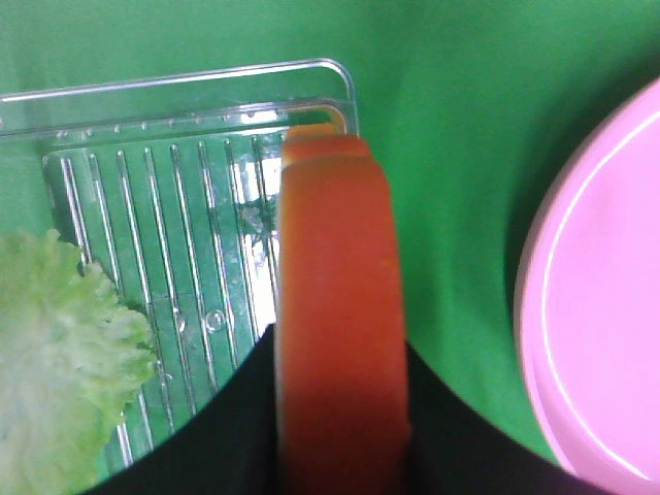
Question: depth from camera for the spot at column 477, row 349
Measure in centimetres. Answer in a sentence.
Answer: In camera coordinates, the spot at column 477, row 349 has a depth of 22.3 centimetres.

Question: Relative to the camera, is the spot at column 398, row 448 nearer than the spot at column 102, row 69?
Answer: Yes

Question: What is the distance between the camera and the spot at column 356, row 123? Measure in centimetres. Answer in a sentence.
Answer: The spot at column 356, row 123 appears at a camera distance of 20.4 centimetres.

Question: the depth at the spot at column 435, row 246? Measure in centimetres. Answer in a sentence.
Answer: The camera depth at the spot at column 435, row 246 is 21.4 centimetres.

Question: how far apart the spot at column 477, row 349 and the spot at column 356, row 123
Measure in centimetres. Answer in a sentence.
Answer: The Euclidean distance from the spot at column 477, row 349 to the spot at column 356, row 123 measures 11.1 centimetres.

Question: How far apart, point to point, are the spot at column 435, row 246 and the spot at column 14, row 177? Measure in centimetres. Answer in a sentence.
Answer: Taking depth into account, the spot at column 435, row 246 and the spot at column 14, row 177 are 17.6 centimetres apart.

Question: Please estimate how far the spot at column 102, row 69 lies from the spot at column 481, row 329. Measure in centimetres. Reply in plain English.
Answer: Straight-line distance, the spot at column 102, row 69 to the spot at column 481, row 329: 18.9 centimetres.

